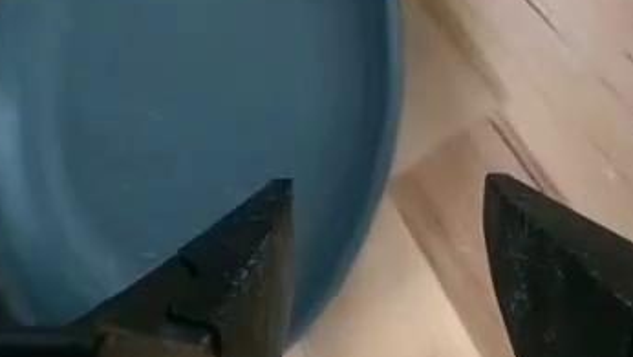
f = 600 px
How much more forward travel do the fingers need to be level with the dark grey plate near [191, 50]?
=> 10.7 centimeters.
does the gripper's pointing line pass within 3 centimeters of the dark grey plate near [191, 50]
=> No.
